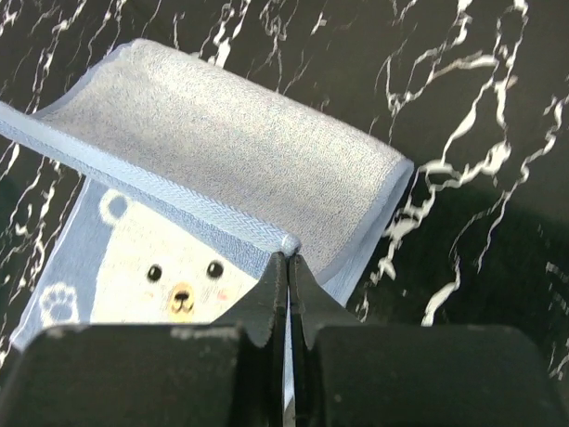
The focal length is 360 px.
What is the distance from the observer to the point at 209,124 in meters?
0.273

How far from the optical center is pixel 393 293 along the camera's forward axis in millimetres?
229

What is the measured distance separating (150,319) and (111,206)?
0.104 m

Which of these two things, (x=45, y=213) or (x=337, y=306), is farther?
(x=45, y=213)

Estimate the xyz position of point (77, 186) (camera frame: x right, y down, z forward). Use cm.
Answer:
(-18.8, -2.5, 33.2)

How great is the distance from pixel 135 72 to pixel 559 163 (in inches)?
12.26

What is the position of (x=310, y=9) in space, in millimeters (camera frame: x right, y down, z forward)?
(20, -156, 277)

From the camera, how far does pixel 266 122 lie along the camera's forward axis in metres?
0.265

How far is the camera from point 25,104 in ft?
1.218

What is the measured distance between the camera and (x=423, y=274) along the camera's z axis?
0.737 feet

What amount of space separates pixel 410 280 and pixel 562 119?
13.2 centimetres

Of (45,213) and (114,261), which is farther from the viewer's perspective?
(45,213)

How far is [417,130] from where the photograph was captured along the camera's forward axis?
0.780ft

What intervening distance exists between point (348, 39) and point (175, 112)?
0.462 feet

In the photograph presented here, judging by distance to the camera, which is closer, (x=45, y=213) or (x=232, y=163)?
(x=232, y=163)

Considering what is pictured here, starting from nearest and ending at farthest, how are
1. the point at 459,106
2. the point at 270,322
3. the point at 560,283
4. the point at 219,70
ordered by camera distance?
1. the point at 270,322
2. the point at 560,283
3. the point at 459,106
4. the point at 219,70

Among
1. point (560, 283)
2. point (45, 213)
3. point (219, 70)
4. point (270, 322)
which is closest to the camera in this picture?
point (270, 322)

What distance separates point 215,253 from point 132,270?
3.10 inches

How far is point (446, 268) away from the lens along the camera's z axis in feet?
0.724

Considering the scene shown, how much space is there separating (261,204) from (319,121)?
7.3 cm

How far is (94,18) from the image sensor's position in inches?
13.97

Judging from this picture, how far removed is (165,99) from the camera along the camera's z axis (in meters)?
0.288

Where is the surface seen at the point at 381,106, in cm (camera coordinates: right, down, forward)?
(6.7, -7.4, 24.8)
